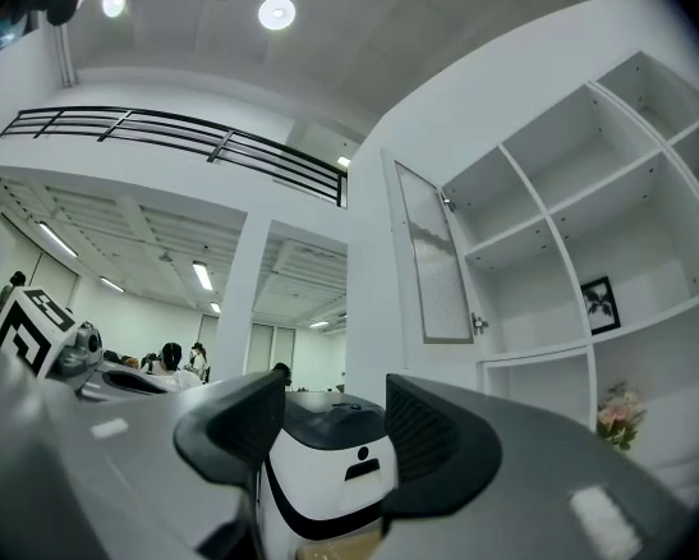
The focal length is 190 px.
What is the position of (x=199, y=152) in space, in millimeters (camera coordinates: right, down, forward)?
(-1552, -1362, 1469)

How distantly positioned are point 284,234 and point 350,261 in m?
0.668

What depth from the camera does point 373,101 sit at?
3.055 metres

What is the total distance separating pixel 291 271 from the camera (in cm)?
278.5

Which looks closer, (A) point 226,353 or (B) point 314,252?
(A) point 226,353

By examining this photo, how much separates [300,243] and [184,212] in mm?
1199

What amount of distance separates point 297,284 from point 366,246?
6.544 ft

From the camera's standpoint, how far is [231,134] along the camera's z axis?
1712mm

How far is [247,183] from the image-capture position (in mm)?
1460

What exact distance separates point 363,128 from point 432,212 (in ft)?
11.677

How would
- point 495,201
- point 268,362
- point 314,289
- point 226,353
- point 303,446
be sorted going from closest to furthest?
point 303,446 → point 495,201 → point 226,353 → point 314,289 → point 268,362

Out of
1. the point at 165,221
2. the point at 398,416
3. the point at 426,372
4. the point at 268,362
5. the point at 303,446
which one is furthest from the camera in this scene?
the point at 268,362

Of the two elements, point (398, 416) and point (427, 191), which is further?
point (427, 191)

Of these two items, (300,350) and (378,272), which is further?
(300,350)

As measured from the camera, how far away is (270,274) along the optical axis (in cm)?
268.5

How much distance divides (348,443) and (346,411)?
0.397ft

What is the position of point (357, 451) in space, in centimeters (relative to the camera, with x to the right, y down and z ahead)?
(4.1, 63.5, 57.7)

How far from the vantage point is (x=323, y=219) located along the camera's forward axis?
1.804m

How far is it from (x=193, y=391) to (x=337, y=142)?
4.548 meters

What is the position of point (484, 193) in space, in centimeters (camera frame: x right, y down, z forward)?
(57.0, -35.5, 68.7)

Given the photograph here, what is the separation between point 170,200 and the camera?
1156mm

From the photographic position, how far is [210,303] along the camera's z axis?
436.5 centimetres

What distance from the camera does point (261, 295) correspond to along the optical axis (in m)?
3.657
